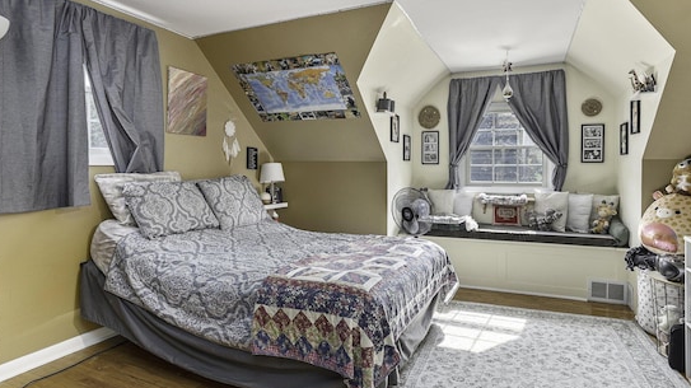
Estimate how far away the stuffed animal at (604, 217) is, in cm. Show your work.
Opposite edges: (610, 202), (598, 233)
True span ~ 33.9 cm
Span in pixels = sqrt((610 - 598)**2 + (233 - 202)**2) = 33 px
Focal length ~ 410 px
Depth = focal length * true span / span in pixels = 410 * 33.9 / 33 = 421.2 cm
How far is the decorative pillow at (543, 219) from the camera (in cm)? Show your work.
Opposite edges: (527, 215), (562, 215)
True span ~ 37.9 cm
Span in pixels = 562 - 527 = 35 px
Depth = focal length * true span / span in pixels = 410 * 37.9 / 35 = 444.0 cm
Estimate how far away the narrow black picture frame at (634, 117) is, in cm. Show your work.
Opposite edges: (635, 99), (634, 134)
True span ~ 30.9 cm
Span in pixels = sqrt((635 - 634)**2 + (134 - 99)**2) = 35 px
Depth = focal length * true span / span in pixels = 410 * 30.9 / 35 = 362.0 cm
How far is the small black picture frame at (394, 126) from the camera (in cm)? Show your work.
Opposite edges: (394, 114), (394, 142)
True span ~ 32.6 cm
Span in pixels = 142 - 114 = 28 px
Depth = focal length * true span / span in pixels = 410 * 32.6 / 28 = 477.4 cm
